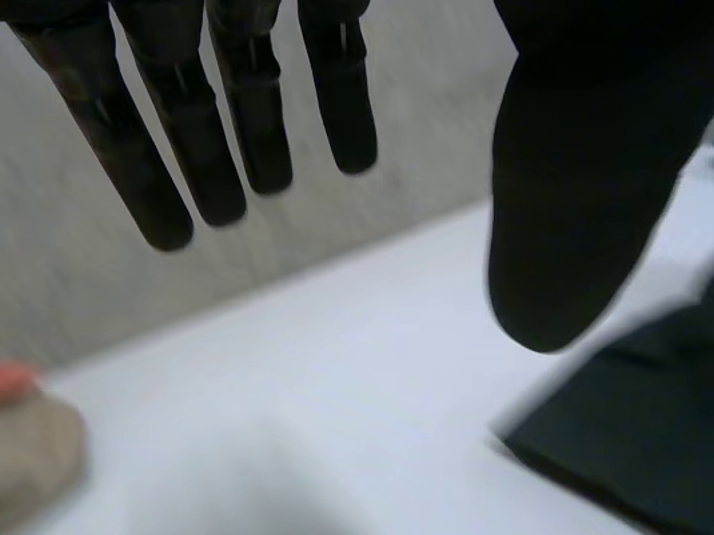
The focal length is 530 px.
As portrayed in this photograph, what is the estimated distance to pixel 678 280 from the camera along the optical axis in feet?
1.342

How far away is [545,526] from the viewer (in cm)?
22.9

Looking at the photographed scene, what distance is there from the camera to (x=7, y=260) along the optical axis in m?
0.516

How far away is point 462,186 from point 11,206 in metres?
0.562

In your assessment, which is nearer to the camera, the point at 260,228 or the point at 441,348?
the point at 441,348

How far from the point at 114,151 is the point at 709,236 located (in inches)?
19.89

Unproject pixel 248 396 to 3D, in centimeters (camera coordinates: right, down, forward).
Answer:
(-8.4, 10.0, 39.8)

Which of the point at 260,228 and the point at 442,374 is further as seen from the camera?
the point at 260,228

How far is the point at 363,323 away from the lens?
1.563ft

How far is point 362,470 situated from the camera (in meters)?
0.290

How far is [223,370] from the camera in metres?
0.458

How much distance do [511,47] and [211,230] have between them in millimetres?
503

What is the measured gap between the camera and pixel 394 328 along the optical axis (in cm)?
44.8

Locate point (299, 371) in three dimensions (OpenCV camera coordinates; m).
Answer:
(-0.047, 0.084, 0.419)

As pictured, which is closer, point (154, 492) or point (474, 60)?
point (154, 492)

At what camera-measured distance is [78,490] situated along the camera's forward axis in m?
0.330

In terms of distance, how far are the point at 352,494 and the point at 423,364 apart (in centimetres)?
12.8

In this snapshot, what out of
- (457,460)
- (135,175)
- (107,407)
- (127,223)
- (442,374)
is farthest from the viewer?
(127,223)

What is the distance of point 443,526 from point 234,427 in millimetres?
176

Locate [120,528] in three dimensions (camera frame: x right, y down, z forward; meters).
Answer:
(-0.136, 0.150, 0.288)

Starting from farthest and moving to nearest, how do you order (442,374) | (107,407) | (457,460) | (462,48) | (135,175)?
1. (462,48)
2. (107,407)
3. (442,374)
4. (457,460)
5. (135,175)

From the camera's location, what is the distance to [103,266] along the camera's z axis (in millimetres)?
560

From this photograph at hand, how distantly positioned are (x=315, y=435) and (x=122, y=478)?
13.3 cm
